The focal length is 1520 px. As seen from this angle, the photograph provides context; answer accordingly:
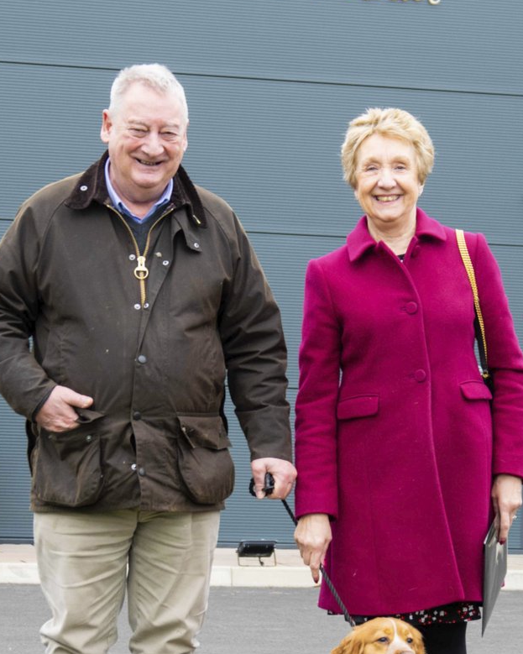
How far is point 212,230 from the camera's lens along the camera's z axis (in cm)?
441

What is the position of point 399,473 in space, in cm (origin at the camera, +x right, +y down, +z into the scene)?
(38, 40, 417)

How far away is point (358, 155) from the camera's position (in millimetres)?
4274

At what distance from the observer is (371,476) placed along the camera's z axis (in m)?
4.20

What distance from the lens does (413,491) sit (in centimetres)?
416

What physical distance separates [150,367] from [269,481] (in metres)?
0.47

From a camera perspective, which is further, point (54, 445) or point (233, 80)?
point (233, 80)

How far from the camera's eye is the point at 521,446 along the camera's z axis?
4.26m

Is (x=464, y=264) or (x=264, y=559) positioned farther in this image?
(x=264, y=559)

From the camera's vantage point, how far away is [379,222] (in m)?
4.32

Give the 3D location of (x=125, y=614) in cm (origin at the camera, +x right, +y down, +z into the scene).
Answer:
(-86, 182, 959)

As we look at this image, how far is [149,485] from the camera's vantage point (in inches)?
163

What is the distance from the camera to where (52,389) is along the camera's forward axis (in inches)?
162

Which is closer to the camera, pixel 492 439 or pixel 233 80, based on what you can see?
pixel 492 439

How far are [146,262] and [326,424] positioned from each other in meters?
0.68

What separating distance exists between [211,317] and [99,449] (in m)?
0.51

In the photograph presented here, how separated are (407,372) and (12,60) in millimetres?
10249

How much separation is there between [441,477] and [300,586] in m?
7.66

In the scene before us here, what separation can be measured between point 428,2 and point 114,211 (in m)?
10.8

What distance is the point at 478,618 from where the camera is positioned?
414 cm

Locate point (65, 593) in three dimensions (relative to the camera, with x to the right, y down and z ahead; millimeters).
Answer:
(-539, 735, 4172)
